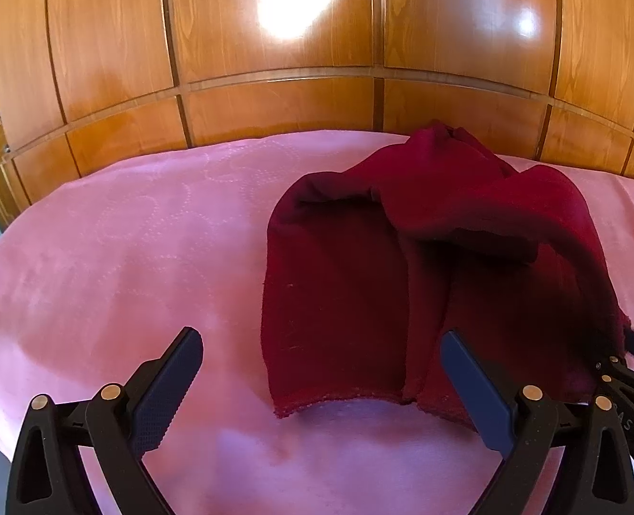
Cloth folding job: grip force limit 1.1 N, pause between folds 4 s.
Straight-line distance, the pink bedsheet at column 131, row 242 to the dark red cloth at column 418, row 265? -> About 13.2 in
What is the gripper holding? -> Nothing between its jaws
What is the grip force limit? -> 1.1 N
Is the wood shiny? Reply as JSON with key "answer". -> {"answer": "yes"}
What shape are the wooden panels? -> The wooden panels are roughly rectangular.
